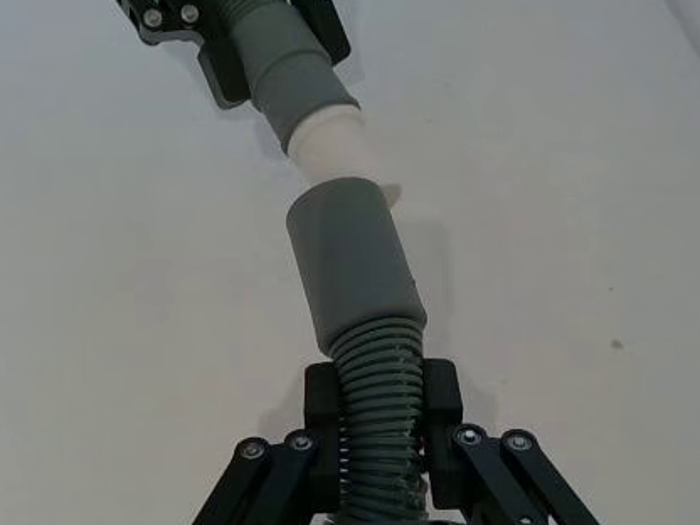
The distance between the camera and point <584, 100> comes out to 35.7 centimetres.
Point <384, 36> has a depth from the camera of 35.3 centimetres.
Of point <249, 387> and point <295, 64>, nearest the camera position is point <295, 64>.
The camera is separated from point <665, 507> by 25.9 centimetres.
Along the camera's viewing axis, point <74, 276> is 26.8 centimetres out.
From the viewpoint of this photo, point <239, 162> is 30.3 centimetres away.
The 3D distance between point <584, 100> and point <239, 162> comes to 18.7 centimetres.
